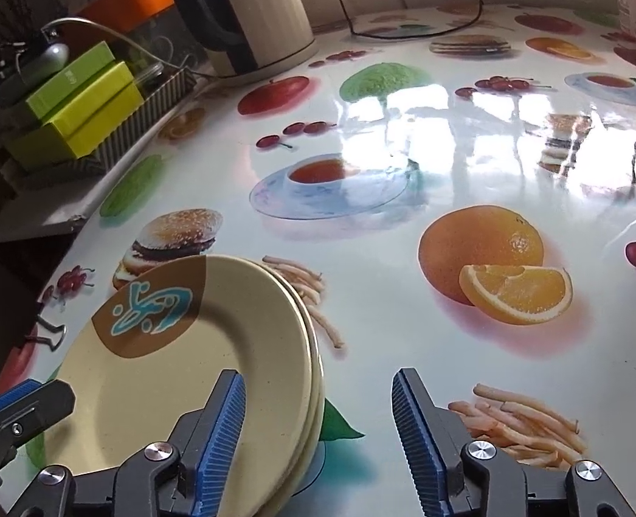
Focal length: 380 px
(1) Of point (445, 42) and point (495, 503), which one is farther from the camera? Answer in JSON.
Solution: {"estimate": "point (445, 42)"}
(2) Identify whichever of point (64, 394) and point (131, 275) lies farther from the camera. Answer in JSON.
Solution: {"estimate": "point (131, 275)"}
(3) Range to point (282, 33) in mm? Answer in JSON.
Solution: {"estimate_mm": 398}
